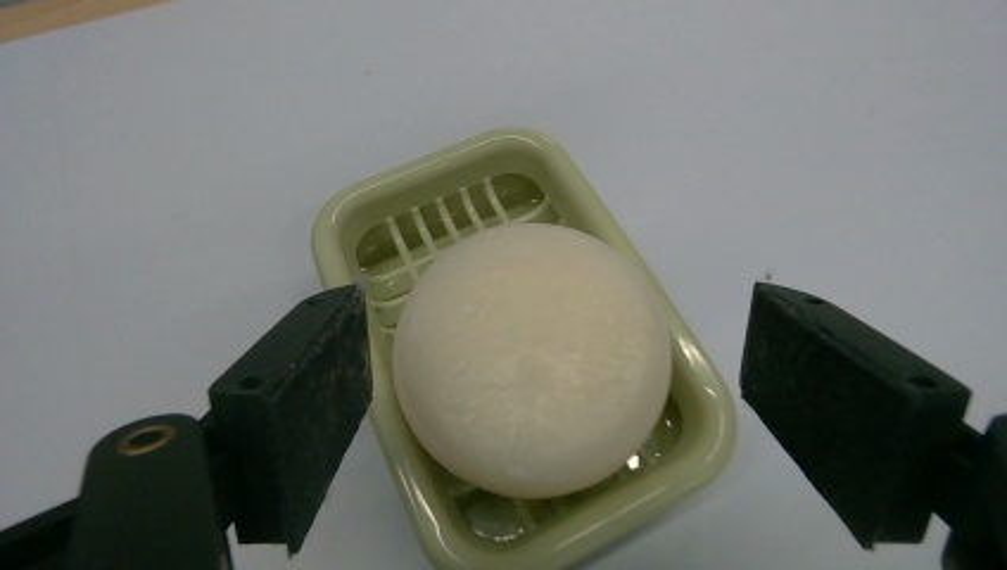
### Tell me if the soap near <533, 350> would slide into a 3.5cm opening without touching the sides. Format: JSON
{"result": false}

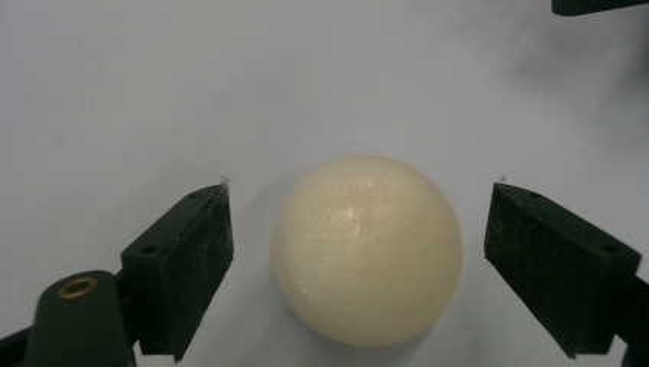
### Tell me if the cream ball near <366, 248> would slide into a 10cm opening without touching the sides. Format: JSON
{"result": true}

